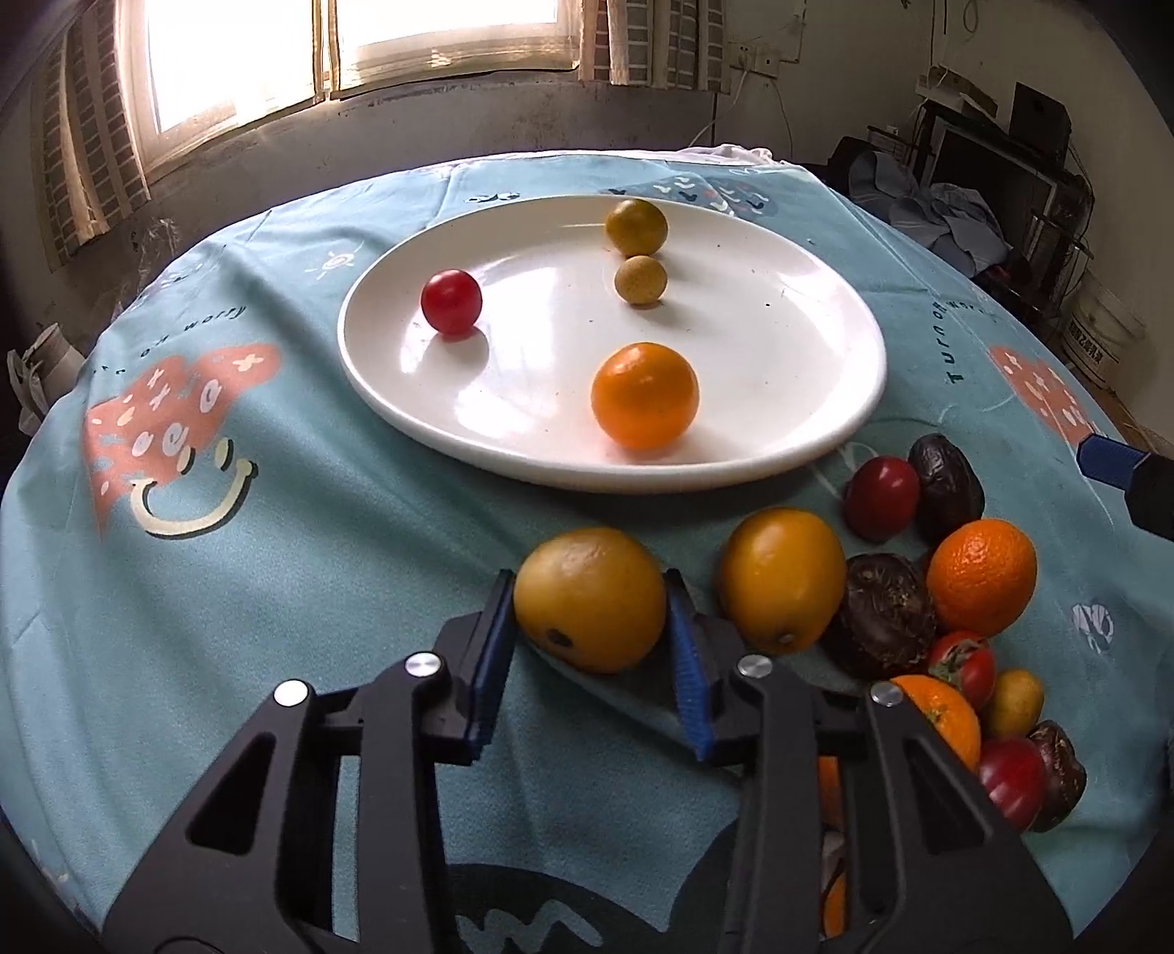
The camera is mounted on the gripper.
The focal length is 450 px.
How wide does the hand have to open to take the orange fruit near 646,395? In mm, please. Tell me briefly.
Edge to edge, the orange fruit near 646,395 spans 35 mm.

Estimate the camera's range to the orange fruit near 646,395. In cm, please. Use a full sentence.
The orange fruit near 646,395 appears at a camera distance of 13.6 cm.

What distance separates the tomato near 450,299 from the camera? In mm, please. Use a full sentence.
Looking through the camera, the tomato near 450,299 is about 186 mm away.

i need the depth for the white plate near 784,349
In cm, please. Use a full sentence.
The white plate near 784,349 is at a depth of 20.3 cm.

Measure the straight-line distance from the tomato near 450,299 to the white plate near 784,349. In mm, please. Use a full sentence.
The vector from the tomato near 450,299 to the white plate near 784,349 has a length of 160 mm.

